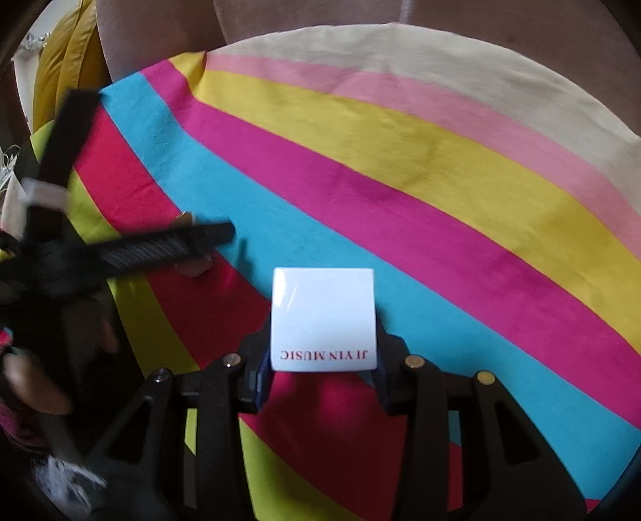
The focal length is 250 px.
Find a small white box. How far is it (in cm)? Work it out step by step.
Pixel: (323, 314)
Edges: (271, 320), (375, 320)
Span in pixels = 375 − 271 = 104 px
Actual span ≈ 4.1 cm
Distance = focal length × actual span / span in pixels = 250 × 4.1 / 104 = 9.9 cm
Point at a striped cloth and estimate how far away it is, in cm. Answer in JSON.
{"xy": [439, 161], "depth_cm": 12.7}
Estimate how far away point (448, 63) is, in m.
0.100
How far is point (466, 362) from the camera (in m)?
0.112
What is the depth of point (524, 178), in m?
0.096
